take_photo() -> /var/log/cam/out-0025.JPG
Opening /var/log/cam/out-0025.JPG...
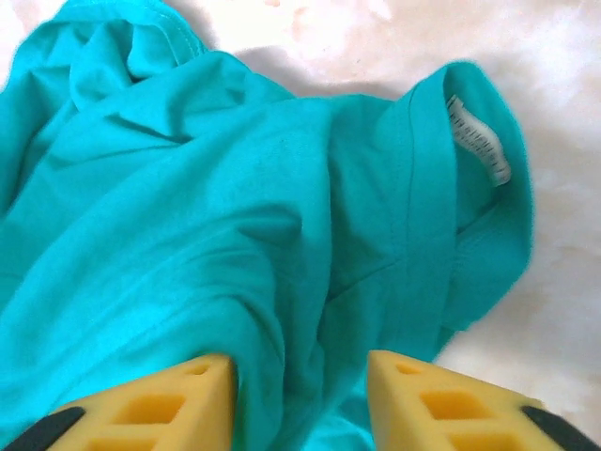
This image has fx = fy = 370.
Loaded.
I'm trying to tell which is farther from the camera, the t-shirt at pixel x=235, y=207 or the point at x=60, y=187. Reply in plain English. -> the point at x=60, y=187
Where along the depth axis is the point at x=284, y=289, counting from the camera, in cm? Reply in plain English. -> Close to 12.8 centimeters.
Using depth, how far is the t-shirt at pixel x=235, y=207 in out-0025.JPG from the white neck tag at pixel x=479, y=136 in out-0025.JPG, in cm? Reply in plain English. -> Estimated: 10.2 centimeters.
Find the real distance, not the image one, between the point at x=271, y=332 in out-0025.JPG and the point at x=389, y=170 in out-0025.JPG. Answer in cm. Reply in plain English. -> About 8.8 centimeters, straight-line.
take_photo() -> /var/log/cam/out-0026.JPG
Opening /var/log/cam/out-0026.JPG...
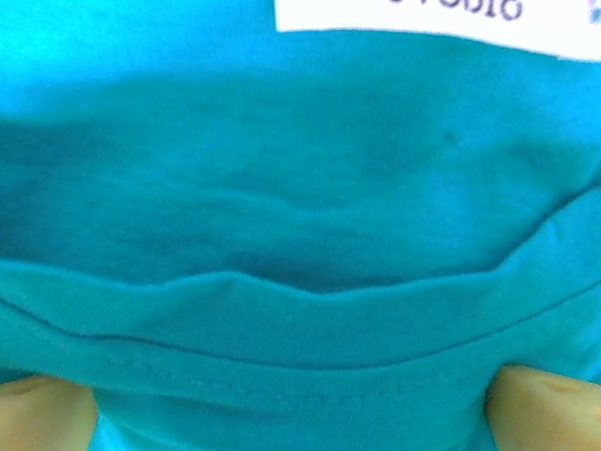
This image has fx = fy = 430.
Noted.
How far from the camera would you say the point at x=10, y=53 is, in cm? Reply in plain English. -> Maybe 7.6 centimeters.
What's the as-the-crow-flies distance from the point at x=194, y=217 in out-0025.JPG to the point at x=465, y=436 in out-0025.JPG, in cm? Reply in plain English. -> 11.4 centimeters
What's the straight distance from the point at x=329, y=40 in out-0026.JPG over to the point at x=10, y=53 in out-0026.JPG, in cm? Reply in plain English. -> That's roughly 5.9 centimeters.
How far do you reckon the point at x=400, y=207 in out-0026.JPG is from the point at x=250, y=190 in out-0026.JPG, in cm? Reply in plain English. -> They're about 3.1 centimeters apart.
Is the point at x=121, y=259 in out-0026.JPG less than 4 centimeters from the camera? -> No.
